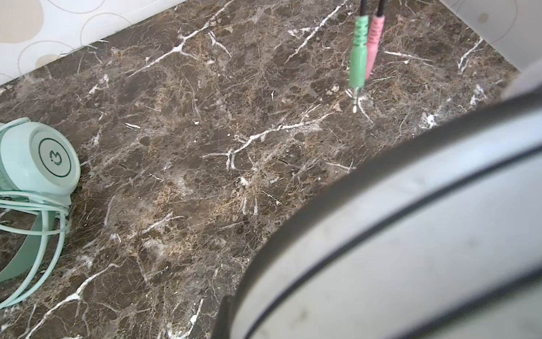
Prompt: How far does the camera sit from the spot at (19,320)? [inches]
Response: About 11.0 inches.

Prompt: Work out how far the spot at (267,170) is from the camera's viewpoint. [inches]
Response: About 14.9 inches.

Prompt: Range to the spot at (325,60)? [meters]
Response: About 0.458 meters.

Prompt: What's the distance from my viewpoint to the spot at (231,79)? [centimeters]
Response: About 42.4 centimeters.

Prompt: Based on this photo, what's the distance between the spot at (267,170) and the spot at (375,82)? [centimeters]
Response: About 24.6 centimeters.

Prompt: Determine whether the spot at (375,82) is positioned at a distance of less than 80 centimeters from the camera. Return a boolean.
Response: True

